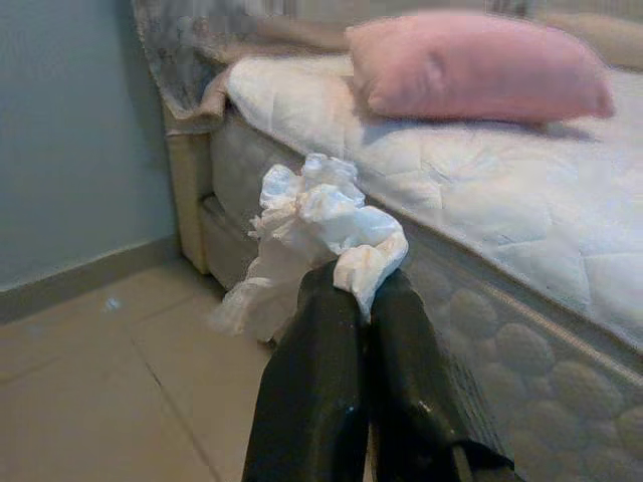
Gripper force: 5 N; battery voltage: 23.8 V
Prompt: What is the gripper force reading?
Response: 5 N

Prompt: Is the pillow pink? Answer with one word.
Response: Yes

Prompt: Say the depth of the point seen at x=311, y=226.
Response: 9.6cm.

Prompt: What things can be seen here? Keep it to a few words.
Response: Gripper, crumpled white item, bed, pillow, tiled floor, wall

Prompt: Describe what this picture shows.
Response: A black gripper holds a crumpled white piece of thin material beside a bed in a room with a tiled floor.

